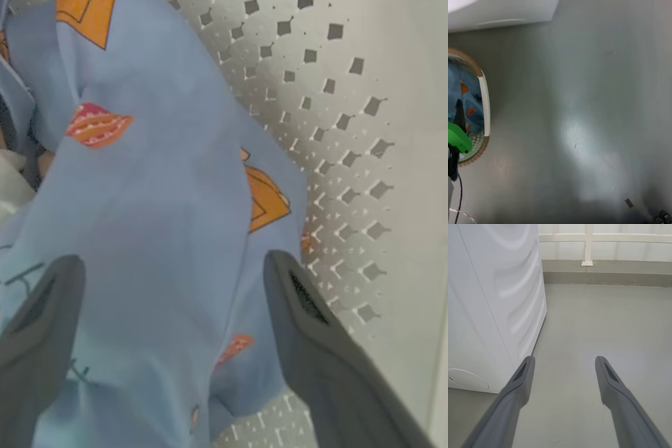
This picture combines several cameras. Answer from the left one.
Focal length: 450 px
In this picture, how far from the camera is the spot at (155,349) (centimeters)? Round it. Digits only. 11
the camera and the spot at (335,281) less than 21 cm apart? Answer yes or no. Yes.
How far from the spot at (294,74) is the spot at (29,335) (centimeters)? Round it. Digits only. 10
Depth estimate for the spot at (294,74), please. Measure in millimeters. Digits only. 136
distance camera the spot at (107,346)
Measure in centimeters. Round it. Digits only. 11
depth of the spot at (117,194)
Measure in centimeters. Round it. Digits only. 11
